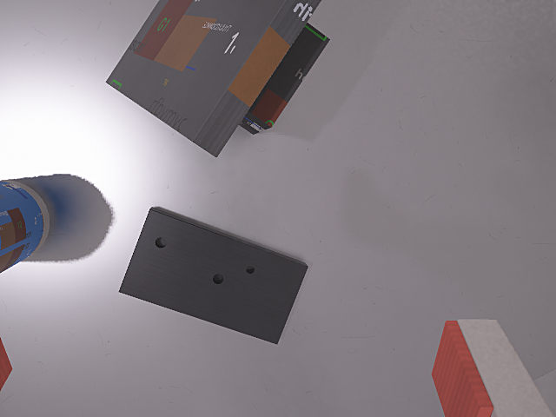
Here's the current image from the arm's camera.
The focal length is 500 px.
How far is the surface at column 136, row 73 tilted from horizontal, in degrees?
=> 63 degrees
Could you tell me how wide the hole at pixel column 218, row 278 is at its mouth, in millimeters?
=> 9mm
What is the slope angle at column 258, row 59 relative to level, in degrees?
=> 27 degrees
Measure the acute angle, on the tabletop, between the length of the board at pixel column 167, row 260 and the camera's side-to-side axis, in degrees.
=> 22 degrees
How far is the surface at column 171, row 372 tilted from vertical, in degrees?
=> 90 degrees
